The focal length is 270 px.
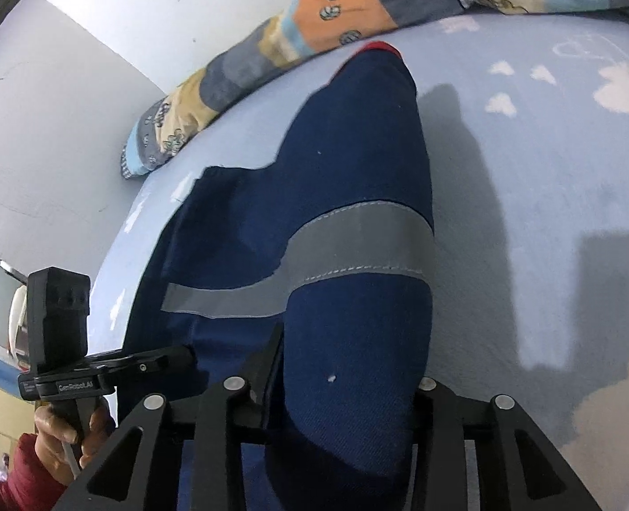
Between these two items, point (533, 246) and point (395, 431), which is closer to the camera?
point (395, 431)

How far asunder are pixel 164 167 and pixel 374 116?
2.805ft

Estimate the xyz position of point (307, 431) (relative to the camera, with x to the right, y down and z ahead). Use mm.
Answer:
(-3, 53, 70)

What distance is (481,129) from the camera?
6.28 inches

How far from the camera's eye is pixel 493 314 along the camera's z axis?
4.29 inches

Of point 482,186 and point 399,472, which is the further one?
point 482,186

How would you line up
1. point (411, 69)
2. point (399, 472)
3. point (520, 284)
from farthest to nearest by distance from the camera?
point (411, 69)
point (520, 284)
point (399, 472)

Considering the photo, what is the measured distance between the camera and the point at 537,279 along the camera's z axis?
101 millimetres

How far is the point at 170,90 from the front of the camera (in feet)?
3.38

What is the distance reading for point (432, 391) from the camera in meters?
0.07

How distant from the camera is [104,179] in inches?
31.63

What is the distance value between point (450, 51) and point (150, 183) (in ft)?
2.97

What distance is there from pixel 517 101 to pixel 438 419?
9.06 inches

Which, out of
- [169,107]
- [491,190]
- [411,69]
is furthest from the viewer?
[169,107]

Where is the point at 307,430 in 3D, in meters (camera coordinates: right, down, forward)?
(-0.003, 0.052, 0.070)

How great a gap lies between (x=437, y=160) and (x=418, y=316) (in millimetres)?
132

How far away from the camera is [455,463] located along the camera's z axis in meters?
0.04

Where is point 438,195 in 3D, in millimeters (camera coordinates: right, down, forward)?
(78, -38, 158)

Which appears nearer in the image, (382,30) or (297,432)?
(297,432)

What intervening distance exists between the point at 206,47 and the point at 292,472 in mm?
1285

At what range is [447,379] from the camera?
0.11 m

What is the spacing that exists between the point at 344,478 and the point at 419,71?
34.4 centimetres

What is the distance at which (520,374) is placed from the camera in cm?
8.8
